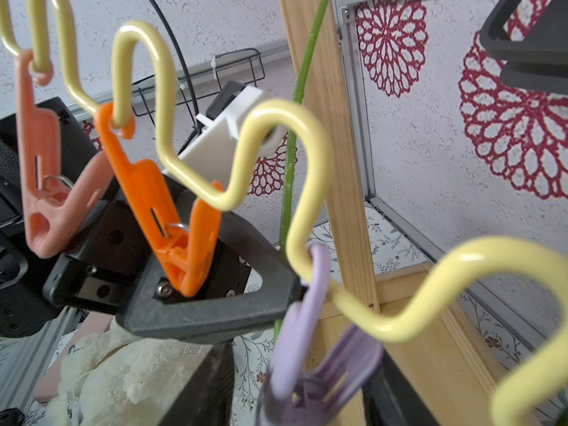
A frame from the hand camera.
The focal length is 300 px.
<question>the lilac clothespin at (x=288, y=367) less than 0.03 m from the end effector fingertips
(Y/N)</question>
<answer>Y</answer>
